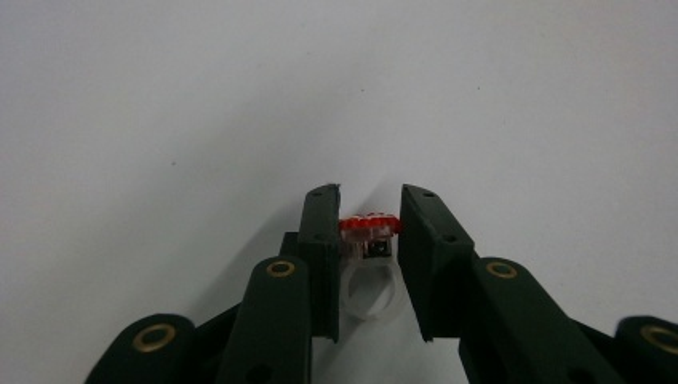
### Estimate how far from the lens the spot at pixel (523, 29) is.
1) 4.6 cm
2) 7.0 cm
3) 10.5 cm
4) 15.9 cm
4

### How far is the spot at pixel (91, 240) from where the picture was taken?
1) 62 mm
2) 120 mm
2

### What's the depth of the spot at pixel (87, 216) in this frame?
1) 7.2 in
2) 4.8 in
2

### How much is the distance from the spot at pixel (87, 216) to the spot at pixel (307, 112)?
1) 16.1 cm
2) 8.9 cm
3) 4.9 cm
2

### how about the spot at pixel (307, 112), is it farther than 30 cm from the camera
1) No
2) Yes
1

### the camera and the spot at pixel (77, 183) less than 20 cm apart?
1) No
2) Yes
2

